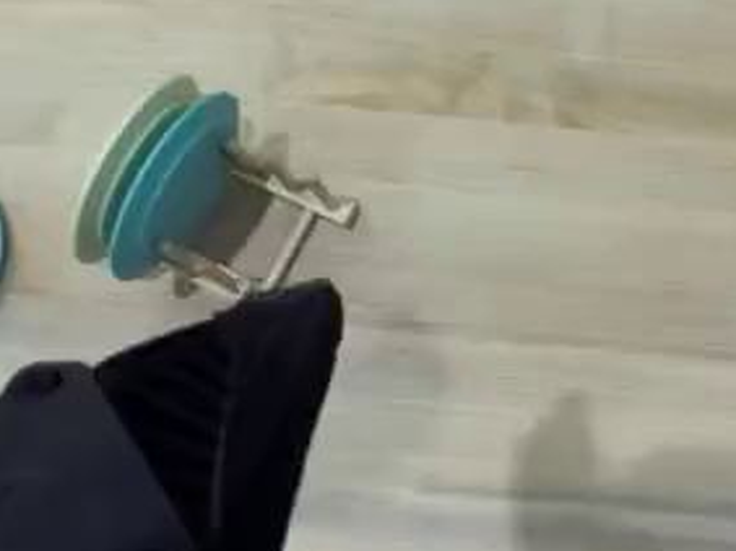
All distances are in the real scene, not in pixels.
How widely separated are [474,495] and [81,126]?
1.091 ft

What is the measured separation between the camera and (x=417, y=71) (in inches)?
23.71

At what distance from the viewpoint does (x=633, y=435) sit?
532 millimetres

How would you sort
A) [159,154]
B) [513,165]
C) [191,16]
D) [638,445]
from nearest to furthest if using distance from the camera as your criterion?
1. [159,154]
2. [638,445]
3. [513,165]
4. [191,16]

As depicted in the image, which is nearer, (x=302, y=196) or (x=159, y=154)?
(x=159, y=154)

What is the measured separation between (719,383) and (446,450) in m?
0.162

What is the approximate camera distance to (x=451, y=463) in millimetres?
548

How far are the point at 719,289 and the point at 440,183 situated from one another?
180 millimetres

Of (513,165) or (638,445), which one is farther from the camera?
(513,165)

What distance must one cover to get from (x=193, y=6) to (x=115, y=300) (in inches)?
7.66

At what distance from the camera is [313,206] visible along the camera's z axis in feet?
1.916

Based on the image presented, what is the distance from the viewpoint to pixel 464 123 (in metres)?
0.590

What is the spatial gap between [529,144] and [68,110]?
0.288m

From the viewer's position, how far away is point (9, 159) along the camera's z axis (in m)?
0.635

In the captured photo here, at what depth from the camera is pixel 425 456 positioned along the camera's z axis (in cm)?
55.1

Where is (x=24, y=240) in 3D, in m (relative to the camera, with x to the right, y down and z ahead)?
(-0.202, -0.022, 0.621)

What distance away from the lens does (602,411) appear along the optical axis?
0.538 m

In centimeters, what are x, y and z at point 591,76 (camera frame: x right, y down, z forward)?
(14.0, -12.6, 58.2)

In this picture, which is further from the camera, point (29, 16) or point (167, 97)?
point (29, 16)

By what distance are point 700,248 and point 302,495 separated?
272 millimetres

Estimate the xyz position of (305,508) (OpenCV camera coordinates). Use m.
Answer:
(-0.033, 0.131, 0.557)

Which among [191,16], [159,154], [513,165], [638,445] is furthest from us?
[191,16]

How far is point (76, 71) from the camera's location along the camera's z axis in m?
0.641
